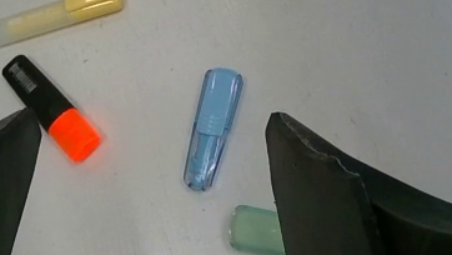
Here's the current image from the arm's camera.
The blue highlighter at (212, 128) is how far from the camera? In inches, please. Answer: about 12.9 in
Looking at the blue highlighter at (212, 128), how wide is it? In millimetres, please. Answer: about 25 mm
